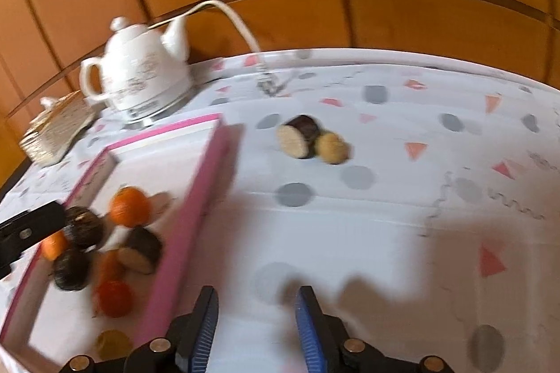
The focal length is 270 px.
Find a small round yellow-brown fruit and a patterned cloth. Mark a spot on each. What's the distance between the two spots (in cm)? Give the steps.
Small round yellow-brown fruit: pixel (332, 149), depth ≈ 22.7 cm
Patterned cloth: pixel (463, 235), depth ≈ 16.2 cm
Difference in the image plane ≈ 11.5 cm
Depth difference = 22.7 − 16.2 = 6.5 cm
Distance = √(difference in the image plane² + depth difference²) = √(11.5² + 6.5²) = 13.2 cm
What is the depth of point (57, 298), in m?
0.212
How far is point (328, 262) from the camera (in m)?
0.177
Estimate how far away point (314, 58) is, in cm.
38.6
